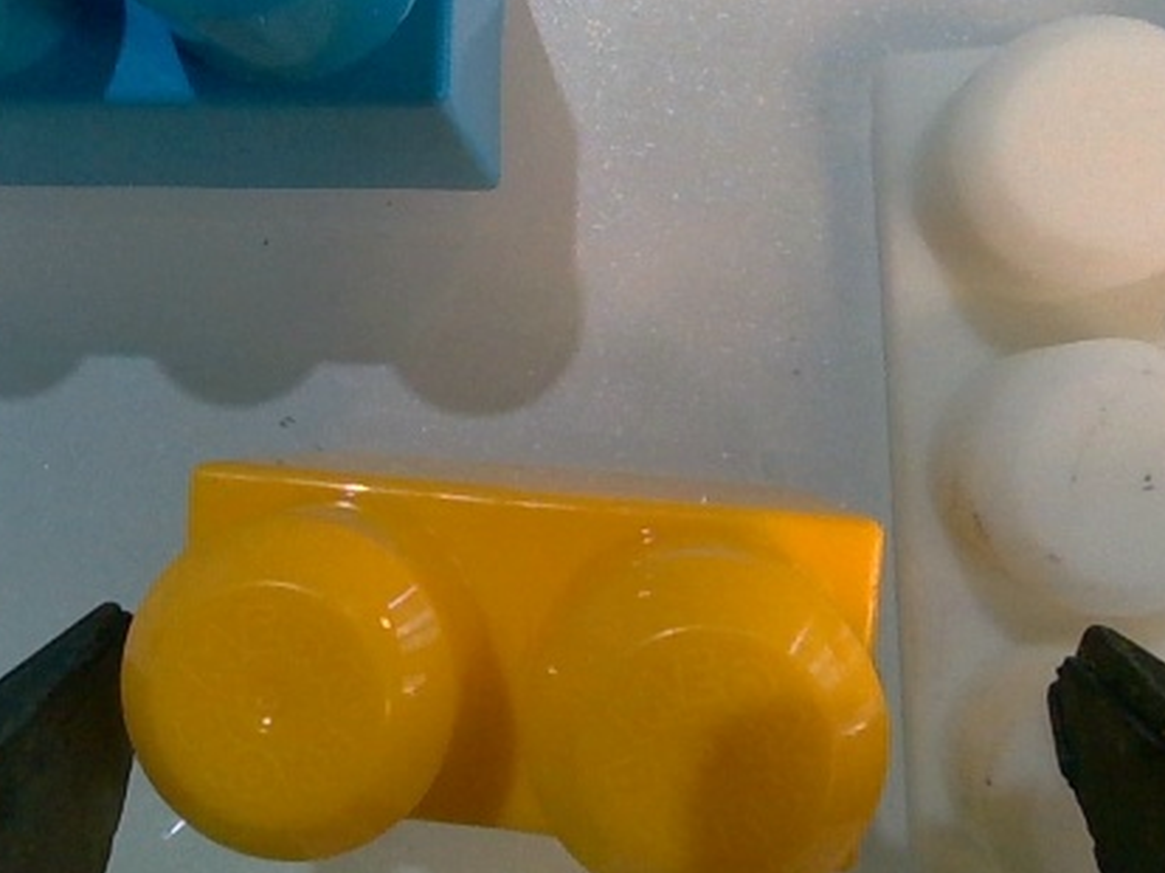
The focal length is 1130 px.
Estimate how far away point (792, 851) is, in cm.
7.8
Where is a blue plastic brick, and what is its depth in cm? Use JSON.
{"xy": [119, 108], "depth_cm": 10.7}
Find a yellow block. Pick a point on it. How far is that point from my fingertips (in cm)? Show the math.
Where the fingertips would meet: pixel (593, 654), depth ~ 10.2 cm
Yellow block: pixel (620, 671), depth ~ 8.0 cm
Ahead = object depth - fingertip depth = 8.0 - 10.2 = -2.2 cm
Right of the fingertips ~ 0.0 cm
Down from the fingertips ~ -0.3 cm
Distance = sqrt(ahead**2 + right**2 + down**2) = sqrt((-2.2)**2 + 0.0**2 + (-0.3)**2) = 2.2 cm
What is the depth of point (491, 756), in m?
0.10
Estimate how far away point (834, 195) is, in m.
0.14
